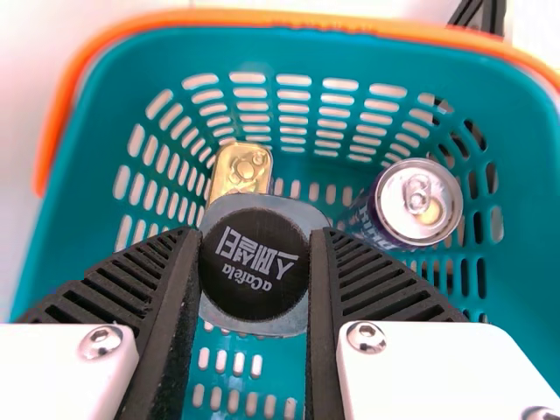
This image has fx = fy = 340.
**Find the distance between the surface at x=396, y=190 and the camera. (in centimetres)**
21.3 centimetres

**Depth of the surface at x=302, y=39 from the viewer? (in centimetres)**
20.9 centimetres

**Looking at this photo, what's the depth of the surface at x=435, y=45? (in centimetres)**
19.5 centimetres

**Compare the surface at x=147, y=346 with the surface at x=365, y=262: which one is closer to the camera?**
The surface at x=147, y=346

**Given 8 centimetres, is the surface at x=418, y=26 nearer the camera than that?**
Nope

**Give me the depth of the surface at x=362, y=110. (in centimetres)**
26.8 centimetres

